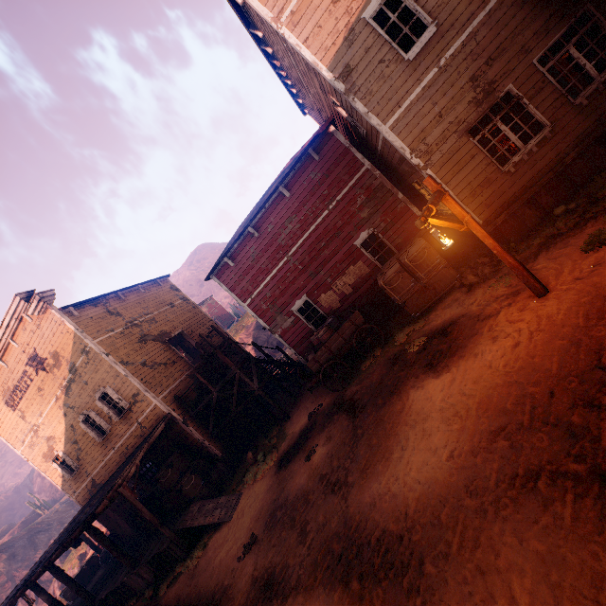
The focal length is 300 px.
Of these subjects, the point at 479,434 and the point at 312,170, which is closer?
the point at 479,434

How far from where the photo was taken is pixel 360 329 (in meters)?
11.0

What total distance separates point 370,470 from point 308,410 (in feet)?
20.7

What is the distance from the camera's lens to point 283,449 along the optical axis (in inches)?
454

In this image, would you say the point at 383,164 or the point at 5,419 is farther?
the point at 5,419

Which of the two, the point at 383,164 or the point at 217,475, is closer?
the point at 383,164

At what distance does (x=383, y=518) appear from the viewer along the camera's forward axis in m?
5.23

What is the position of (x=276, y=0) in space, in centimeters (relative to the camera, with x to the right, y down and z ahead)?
(-70, -812, 813)

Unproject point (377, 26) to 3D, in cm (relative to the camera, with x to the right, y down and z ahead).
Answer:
(192, -713, 782)

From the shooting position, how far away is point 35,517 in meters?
54.1

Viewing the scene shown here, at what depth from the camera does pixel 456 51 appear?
25.2 feet

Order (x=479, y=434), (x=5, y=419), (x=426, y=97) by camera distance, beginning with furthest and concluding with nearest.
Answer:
(x=5, y=419)
(x=426, y=97)
(x=479, y=434)

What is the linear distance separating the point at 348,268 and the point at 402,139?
5.29m

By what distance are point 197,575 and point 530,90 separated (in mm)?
16511

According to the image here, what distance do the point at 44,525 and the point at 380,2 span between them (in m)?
66.3

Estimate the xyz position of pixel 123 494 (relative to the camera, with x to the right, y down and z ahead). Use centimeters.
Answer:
(-628, 671, 1061)

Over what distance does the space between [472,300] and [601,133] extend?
500cm

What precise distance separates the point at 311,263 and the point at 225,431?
974 cm

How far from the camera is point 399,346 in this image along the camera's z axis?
1009cm

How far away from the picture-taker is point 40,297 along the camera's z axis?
13508 mm

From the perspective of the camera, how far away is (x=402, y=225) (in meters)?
11.8

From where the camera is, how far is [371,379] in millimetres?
9875

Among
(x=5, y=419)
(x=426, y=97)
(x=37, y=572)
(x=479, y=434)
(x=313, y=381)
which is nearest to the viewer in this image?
(x=479, y=434)
